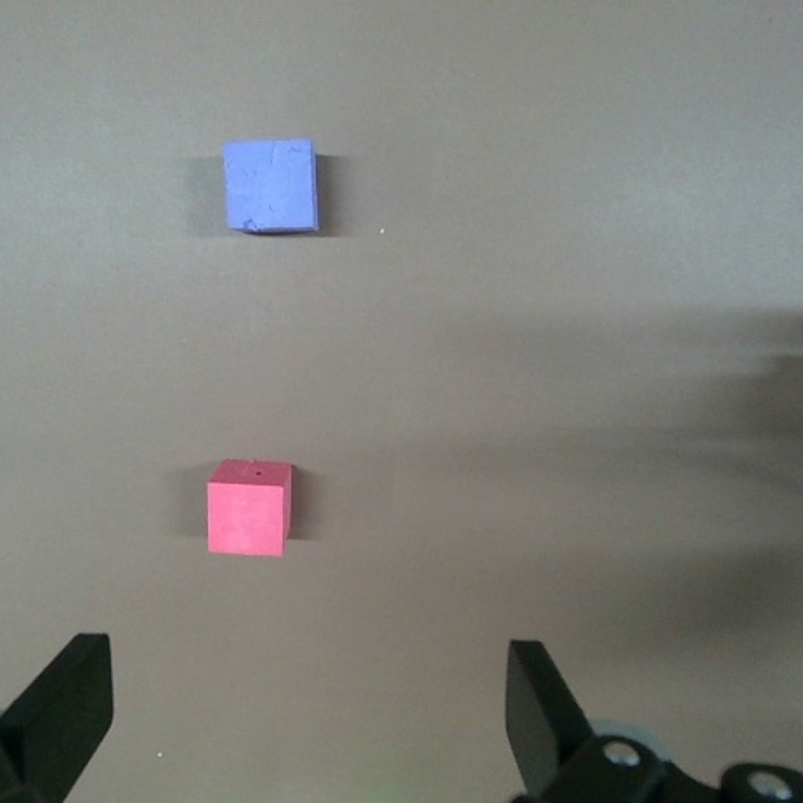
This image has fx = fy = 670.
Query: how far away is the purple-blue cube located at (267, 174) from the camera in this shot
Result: 18.4 in.
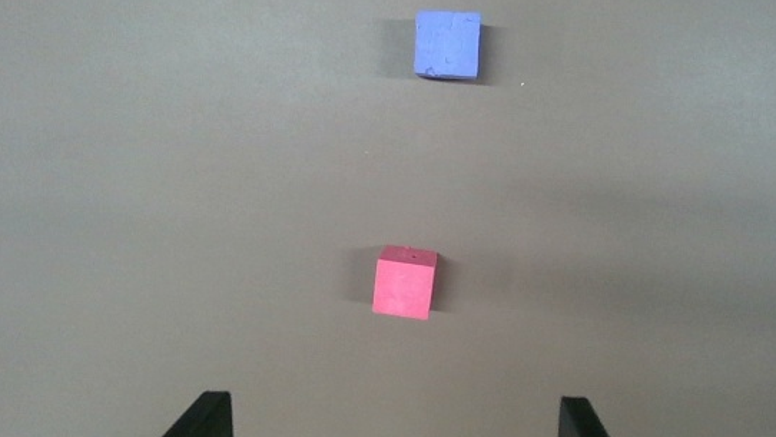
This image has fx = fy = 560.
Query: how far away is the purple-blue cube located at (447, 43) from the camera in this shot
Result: 20.9 in.
